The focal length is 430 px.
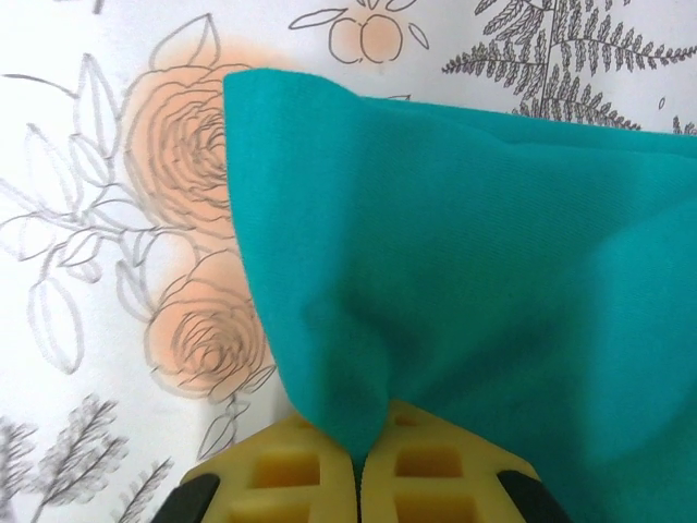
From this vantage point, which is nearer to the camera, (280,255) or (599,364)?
(280,255)

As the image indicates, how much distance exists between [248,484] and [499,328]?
0.071m

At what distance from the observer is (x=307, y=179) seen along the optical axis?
0.280ft

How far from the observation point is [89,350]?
0.089 meters

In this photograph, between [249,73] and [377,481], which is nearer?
[377,481]

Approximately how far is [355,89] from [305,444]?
2.92 inches

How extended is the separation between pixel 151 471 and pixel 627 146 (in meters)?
0.142

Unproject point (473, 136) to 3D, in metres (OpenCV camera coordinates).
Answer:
(0.028, -0.028, 0.096)

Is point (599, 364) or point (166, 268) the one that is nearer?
point (166, 268)

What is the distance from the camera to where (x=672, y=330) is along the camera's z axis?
0.120 m

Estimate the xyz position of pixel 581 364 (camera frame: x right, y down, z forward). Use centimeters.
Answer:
(6.2, 2.8, 11.4)

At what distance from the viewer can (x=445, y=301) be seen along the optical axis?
3.98 inches

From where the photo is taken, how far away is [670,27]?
4.55 inches

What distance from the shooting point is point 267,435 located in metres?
0.075

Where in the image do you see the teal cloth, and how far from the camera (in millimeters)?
(436, 272), 99 millimeters

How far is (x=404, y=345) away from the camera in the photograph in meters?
0.100

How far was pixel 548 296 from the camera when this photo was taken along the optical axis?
4.27 inches
